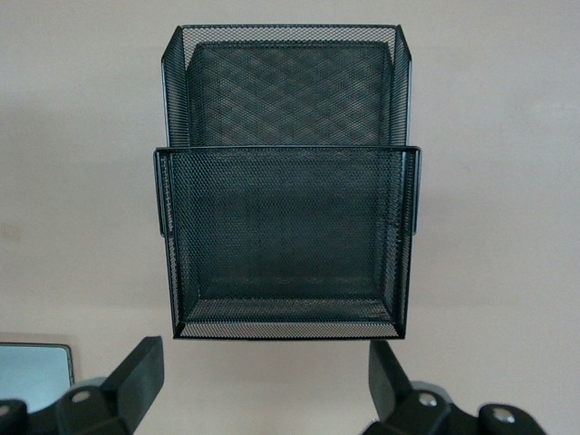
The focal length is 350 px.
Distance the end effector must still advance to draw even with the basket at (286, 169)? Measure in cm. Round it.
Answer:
33 cm or so.
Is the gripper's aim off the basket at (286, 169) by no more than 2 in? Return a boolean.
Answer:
false
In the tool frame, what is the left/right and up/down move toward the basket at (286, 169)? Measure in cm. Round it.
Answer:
It's 1 cm right and 9 cm up in the gripper's frame.
